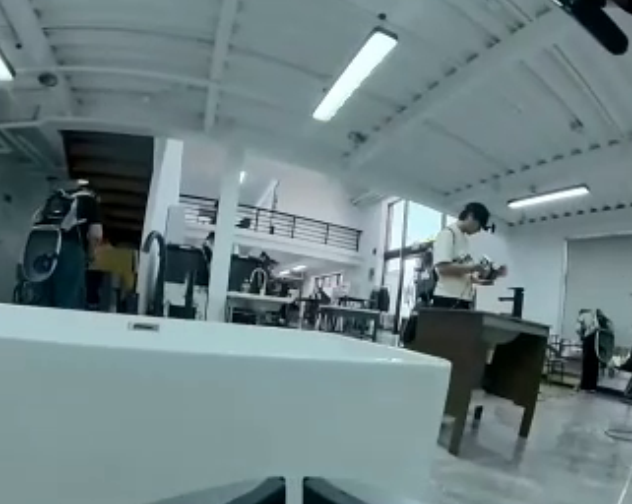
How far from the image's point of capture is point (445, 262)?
2.187 metres

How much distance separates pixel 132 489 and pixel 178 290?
106.66 inches

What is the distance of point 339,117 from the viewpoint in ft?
11.628

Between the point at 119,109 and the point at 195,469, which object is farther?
the point at 119,109

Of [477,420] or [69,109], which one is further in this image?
[69,109]

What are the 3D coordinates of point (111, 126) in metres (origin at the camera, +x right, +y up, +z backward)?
(-2.409, 1.650, -3.229)

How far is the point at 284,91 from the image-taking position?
10.414 ft

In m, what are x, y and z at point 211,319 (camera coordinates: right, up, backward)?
(-1.207, -0.747, -3.244)

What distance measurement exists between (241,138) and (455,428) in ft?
12.495

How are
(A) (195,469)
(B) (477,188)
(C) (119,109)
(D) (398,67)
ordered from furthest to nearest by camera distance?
1. (B) (477,188)
2. (C) (119,109)
3. (D) (398,67)
4. (A) (195,469)

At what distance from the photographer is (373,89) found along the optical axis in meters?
3.014

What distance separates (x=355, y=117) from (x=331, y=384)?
3.568 metres

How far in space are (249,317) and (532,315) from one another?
15.266 ft

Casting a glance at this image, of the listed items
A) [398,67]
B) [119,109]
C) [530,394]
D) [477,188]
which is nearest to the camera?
[530,394]

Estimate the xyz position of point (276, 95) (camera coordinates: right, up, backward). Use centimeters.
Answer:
(-40.8, 172.9, -324.4)

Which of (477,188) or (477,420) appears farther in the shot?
(477,188)

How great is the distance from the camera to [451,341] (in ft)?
4.891

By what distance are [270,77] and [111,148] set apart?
2.390 meters

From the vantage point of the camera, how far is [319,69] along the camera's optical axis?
9.250ft

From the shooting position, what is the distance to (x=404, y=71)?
8.836 ft

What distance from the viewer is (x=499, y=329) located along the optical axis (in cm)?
146.5

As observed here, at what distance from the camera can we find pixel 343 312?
3851 millimetres

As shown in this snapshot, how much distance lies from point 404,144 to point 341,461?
13.238 ft
